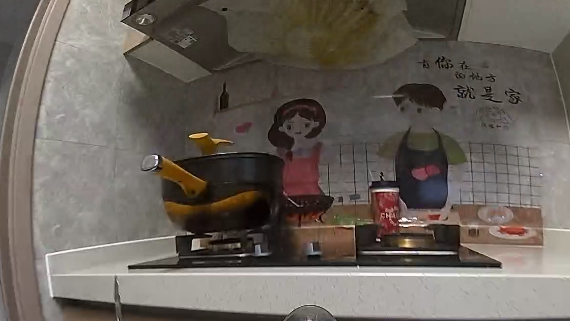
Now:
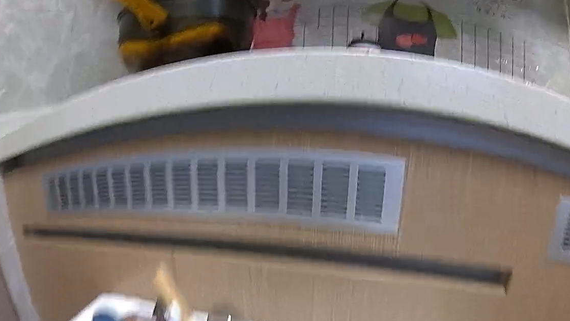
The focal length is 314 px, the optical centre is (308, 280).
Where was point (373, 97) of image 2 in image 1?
[390, 313]
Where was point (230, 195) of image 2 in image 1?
out of view
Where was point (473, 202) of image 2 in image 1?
out of view
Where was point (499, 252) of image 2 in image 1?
out of view
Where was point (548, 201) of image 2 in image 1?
out of view
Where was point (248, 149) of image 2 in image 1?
out of view
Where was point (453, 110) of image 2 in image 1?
[454, 314]
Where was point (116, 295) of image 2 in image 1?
out of view
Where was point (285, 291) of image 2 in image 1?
out of view
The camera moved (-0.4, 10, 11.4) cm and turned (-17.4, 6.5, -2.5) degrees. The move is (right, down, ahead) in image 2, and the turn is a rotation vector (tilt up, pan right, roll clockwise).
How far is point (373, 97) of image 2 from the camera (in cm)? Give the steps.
Same point in image 1: (390, 313)
Lens distortion: too large to triangulate
Depth by eye: about 25.1 cm
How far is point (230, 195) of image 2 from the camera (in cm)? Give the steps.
Same point in image 1: out of view, so can't triangulate
Depth by eye: about 34.8 cm
